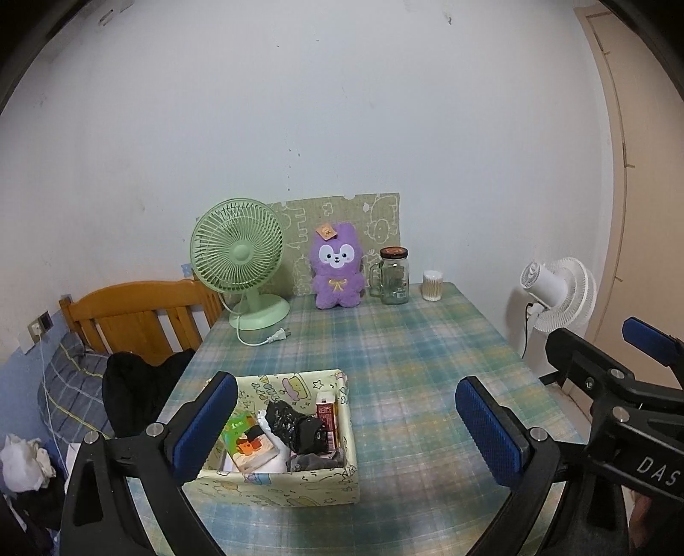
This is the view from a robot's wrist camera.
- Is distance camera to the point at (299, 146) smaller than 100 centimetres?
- Yes
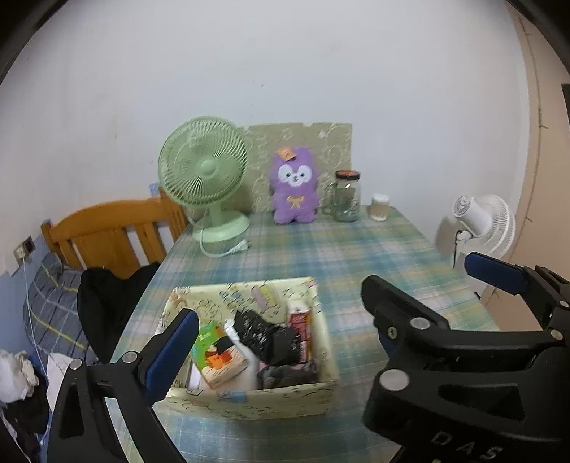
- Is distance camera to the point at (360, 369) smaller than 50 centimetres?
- Yes
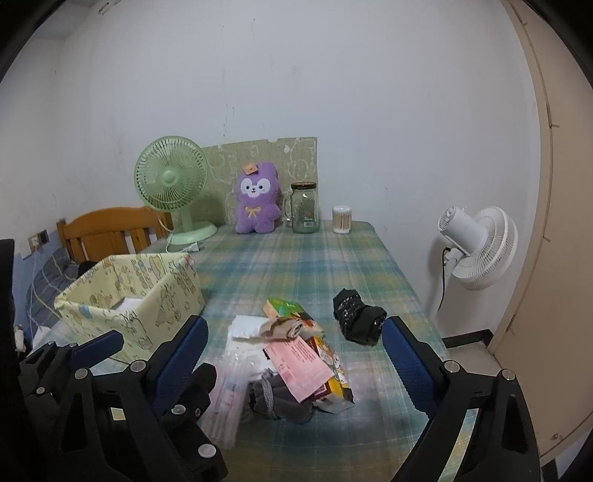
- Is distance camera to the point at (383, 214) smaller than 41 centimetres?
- No
